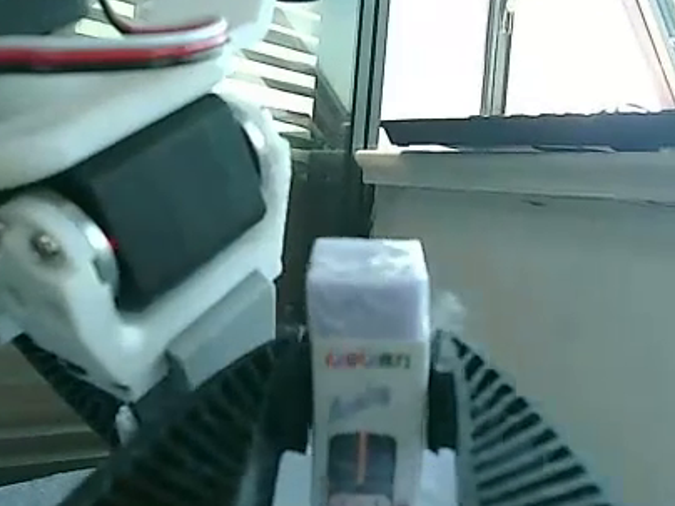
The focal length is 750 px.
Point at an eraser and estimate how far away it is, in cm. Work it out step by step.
Pixel: (365, 418)
Edges: (313, 416), (426, 416)
Size in the image = 426 - 313 = 113 px
Physical size ≈ 1.8 cm
Distance = focal length * physical size / size in the image = 750 * 1.8 / 113 = 11.9 cm
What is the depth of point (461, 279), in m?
0.654
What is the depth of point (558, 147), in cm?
51.6
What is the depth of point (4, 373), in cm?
63.4
